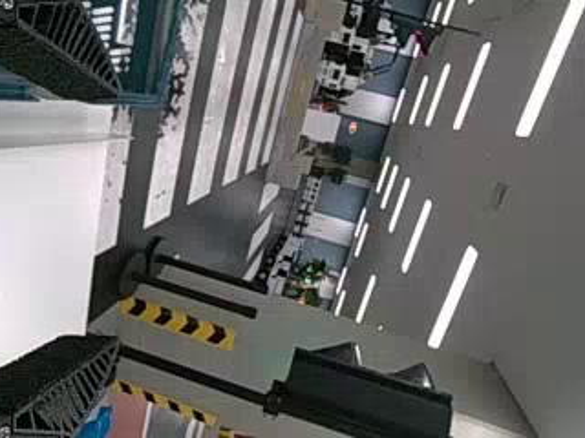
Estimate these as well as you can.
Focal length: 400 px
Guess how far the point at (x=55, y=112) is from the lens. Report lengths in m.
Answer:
The point at (x=55, y=112) sits about 0.49 metres away.
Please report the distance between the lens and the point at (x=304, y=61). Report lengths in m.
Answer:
Approximately 6.70 metres.
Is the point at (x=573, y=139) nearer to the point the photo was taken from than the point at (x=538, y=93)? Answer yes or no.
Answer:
Yes.
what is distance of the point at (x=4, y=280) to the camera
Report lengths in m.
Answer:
The depth is 0.49 metres.
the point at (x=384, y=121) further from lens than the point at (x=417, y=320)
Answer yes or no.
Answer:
Yes.
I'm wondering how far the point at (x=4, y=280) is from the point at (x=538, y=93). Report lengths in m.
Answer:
It's about 4.36 metres.
